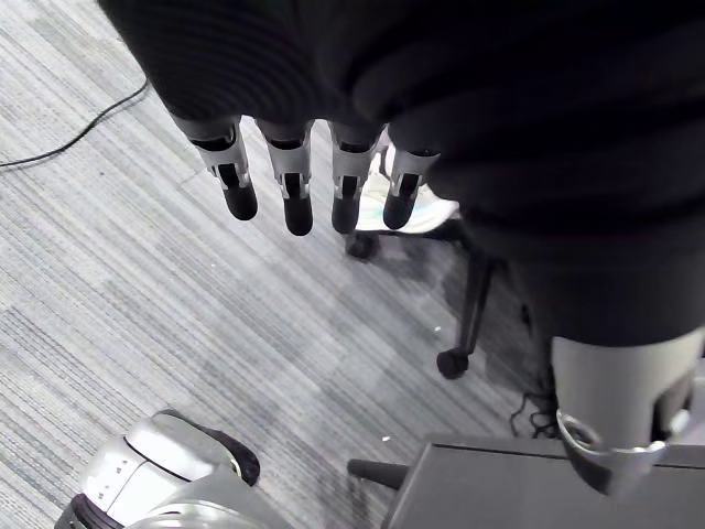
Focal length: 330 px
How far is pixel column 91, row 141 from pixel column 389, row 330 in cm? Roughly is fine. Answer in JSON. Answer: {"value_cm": 68}
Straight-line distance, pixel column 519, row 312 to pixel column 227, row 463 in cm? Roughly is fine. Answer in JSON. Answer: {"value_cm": 80}
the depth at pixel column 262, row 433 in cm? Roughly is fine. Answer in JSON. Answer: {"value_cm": 58}
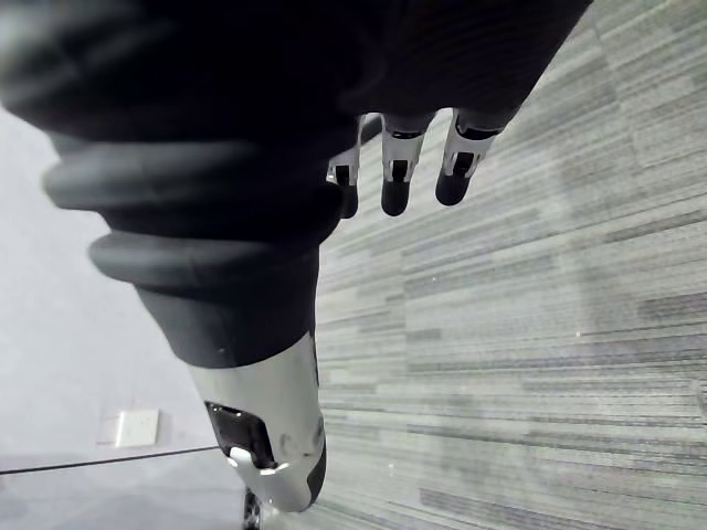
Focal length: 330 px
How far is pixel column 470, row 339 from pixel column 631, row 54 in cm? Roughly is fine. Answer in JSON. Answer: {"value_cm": 57}
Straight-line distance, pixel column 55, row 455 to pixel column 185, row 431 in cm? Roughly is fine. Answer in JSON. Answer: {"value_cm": 28}
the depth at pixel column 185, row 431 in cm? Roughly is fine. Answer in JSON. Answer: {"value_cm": 91}
